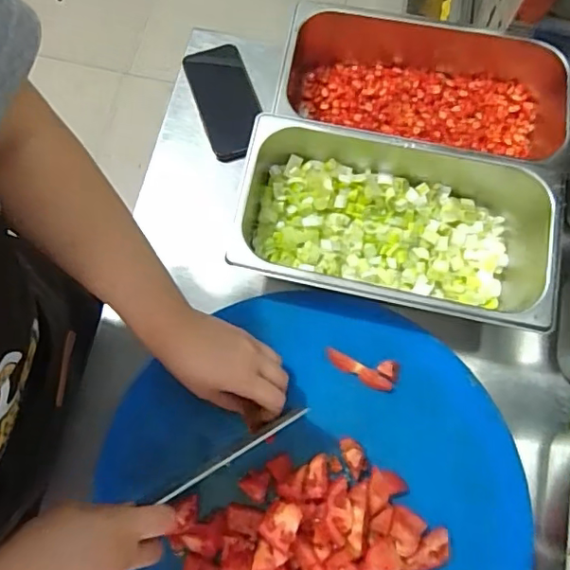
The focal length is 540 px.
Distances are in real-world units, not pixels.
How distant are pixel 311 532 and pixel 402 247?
1.025 feet

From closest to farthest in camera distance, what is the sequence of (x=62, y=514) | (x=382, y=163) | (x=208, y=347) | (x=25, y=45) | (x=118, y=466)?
(x=25, y=45) < (x=62, y=514) < (x=208, y=347) < (x=118, y=466) < (x=382, y=163)

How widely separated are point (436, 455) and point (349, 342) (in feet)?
0.456

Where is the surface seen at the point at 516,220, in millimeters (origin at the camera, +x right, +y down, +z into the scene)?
(270, -77, 650)

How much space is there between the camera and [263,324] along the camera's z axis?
1.899ft

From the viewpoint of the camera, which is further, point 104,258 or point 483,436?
point 483,436

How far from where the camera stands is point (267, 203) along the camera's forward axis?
2.043 feet

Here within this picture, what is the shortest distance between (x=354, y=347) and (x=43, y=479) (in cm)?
34.1

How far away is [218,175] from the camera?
66.2 centimetres

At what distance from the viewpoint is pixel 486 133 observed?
662mm

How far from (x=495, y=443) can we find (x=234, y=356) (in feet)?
0.918

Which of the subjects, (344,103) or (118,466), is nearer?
(118,466)

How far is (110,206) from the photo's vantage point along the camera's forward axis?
41.4cm

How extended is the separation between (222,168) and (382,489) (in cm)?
40.0

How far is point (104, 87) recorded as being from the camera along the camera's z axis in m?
1.635

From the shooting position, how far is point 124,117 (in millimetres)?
1682

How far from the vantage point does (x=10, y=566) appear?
36.1 centimetres

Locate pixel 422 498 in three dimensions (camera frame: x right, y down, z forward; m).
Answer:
(0.135, 0.209, 0.559)

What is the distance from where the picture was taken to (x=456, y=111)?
0.663m

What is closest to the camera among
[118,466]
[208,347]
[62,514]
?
[62,514]

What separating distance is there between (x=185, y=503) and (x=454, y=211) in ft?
1.389

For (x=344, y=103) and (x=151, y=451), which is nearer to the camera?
(x=151, y=451)

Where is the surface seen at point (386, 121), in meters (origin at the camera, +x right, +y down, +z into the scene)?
(0.123, -0.199, 0.653)
